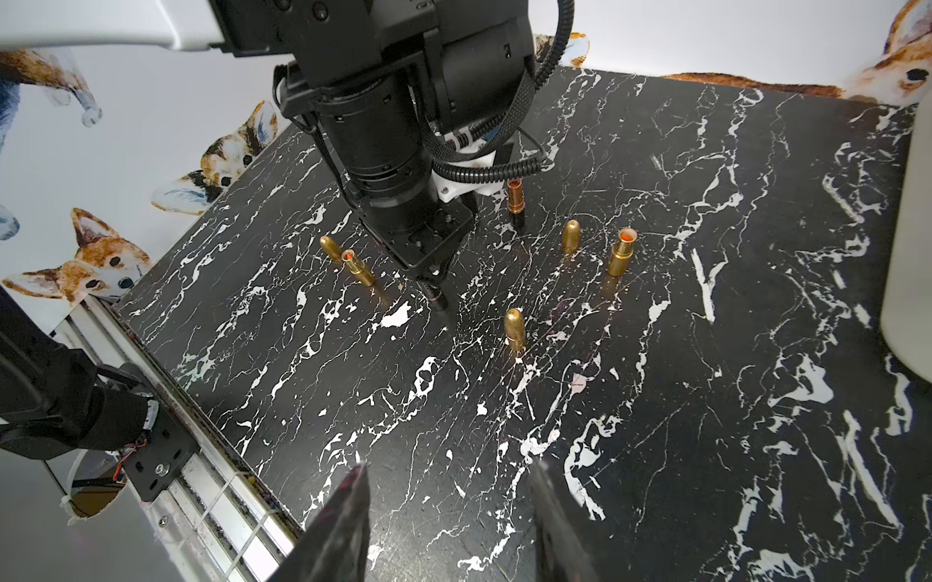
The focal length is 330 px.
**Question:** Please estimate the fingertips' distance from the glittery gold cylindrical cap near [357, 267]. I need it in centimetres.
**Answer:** About 34.0 cm straight-line.

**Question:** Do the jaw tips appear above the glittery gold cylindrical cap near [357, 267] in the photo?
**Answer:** No.

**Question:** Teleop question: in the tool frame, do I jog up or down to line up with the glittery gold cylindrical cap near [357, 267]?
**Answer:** Go down.

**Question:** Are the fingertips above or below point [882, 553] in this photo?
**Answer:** In the photo, the fingertips are above point [882, 553].

